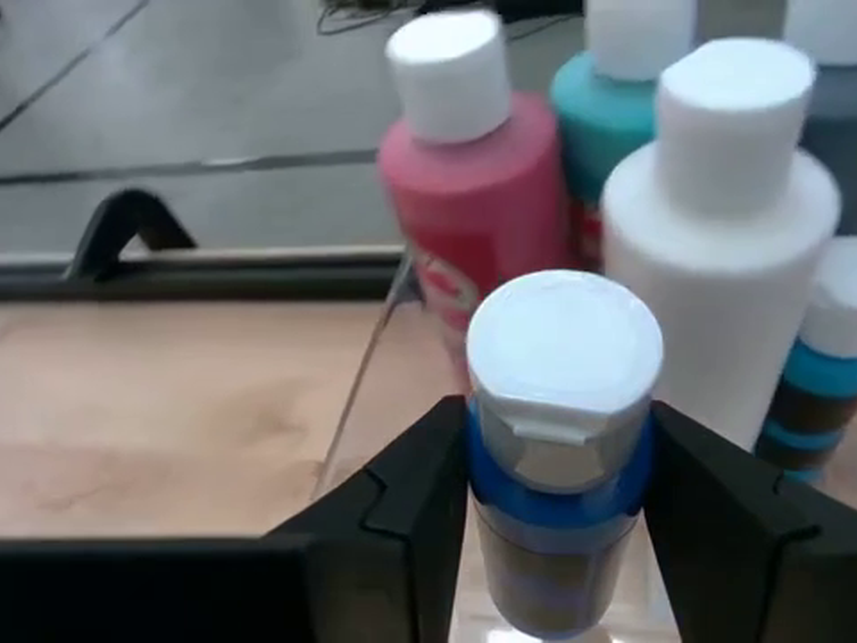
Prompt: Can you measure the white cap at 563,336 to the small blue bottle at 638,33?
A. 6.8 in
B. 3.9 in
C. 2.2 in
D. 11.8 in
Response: B.

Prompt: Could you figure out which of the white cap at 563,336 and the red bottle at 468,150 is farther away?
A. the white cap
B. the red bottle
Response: B.

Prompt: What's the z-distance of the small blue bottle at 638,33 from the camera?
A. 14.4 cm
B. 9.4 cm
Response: A.

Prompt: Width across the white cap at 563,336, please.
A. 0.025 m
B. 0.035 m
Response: A.

